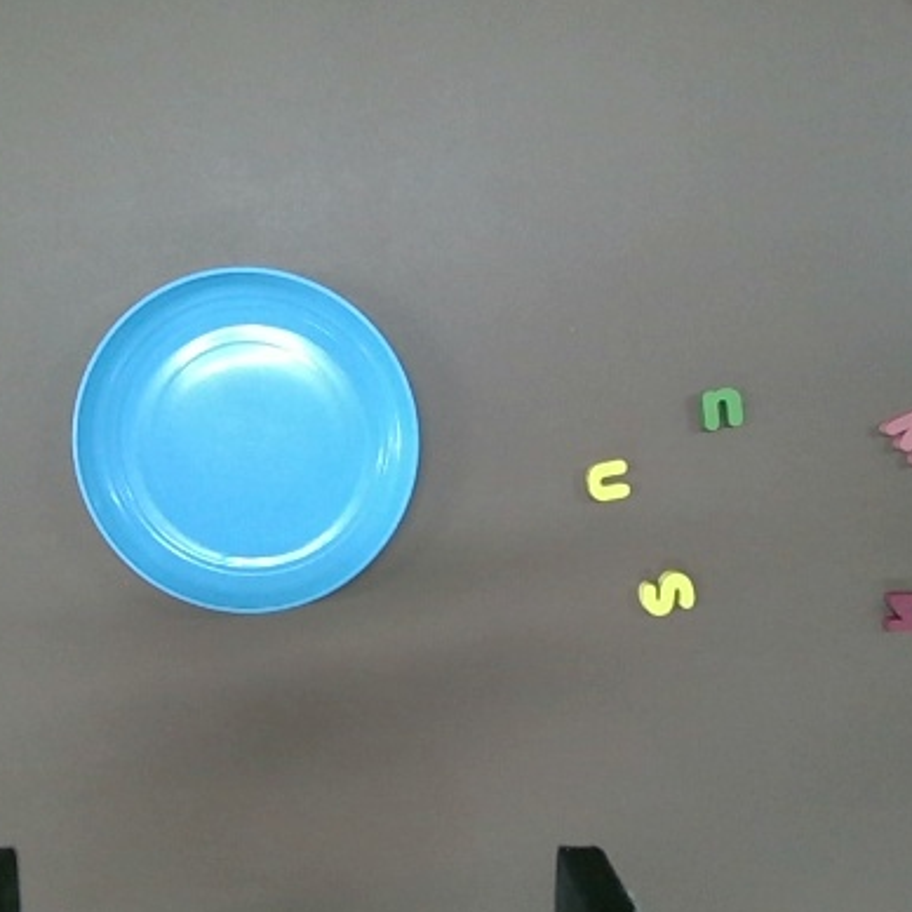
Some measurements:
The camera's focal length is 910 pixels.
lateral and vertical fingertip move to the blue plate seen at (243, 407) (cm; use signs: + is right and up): [-5.2, 9.7]
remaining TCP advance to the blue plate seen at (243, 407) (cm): 38.0
